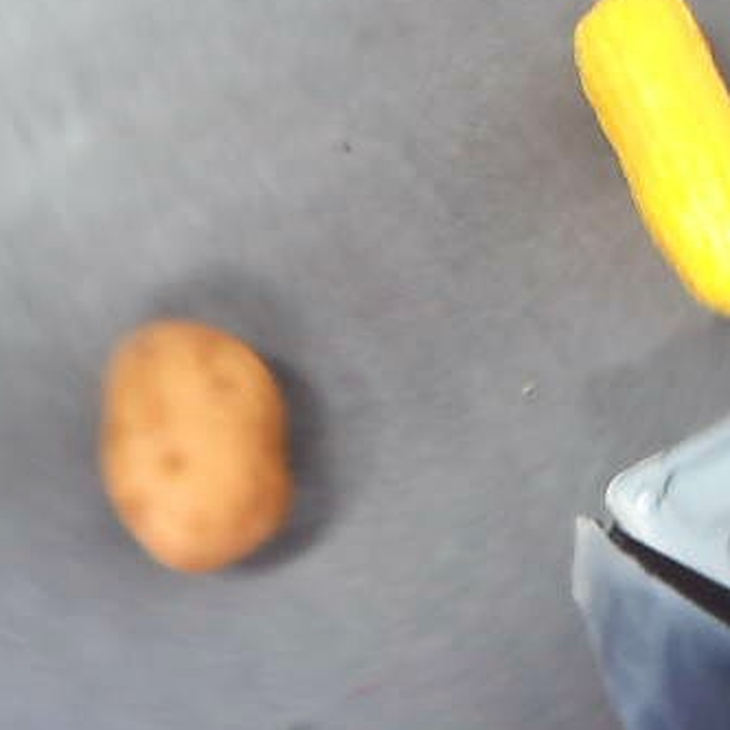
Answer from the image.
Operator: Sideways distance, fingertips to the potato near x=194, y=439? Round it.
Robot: 2 cm left, approximately.
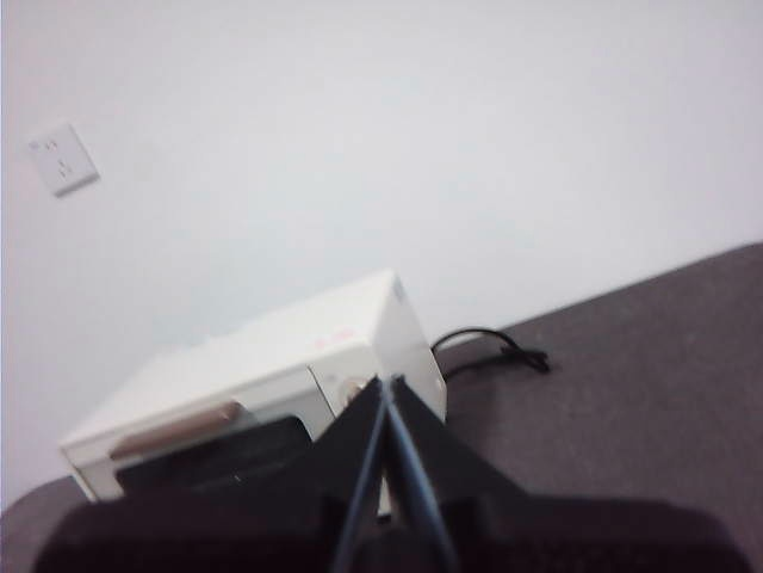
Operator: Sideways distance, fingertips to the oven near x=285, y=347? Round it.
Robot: 11 cm left, approximately.
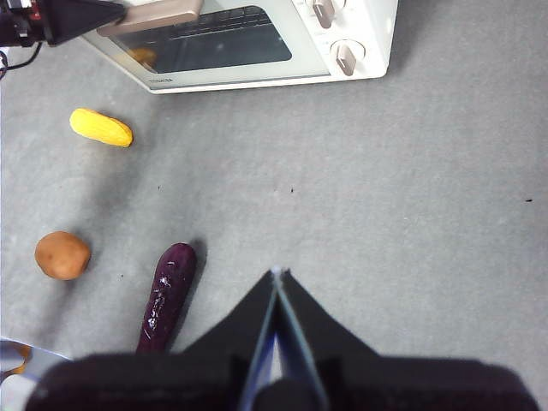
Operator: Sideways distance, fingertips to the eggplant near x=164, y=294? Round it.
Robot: 14 cm left, approximately.
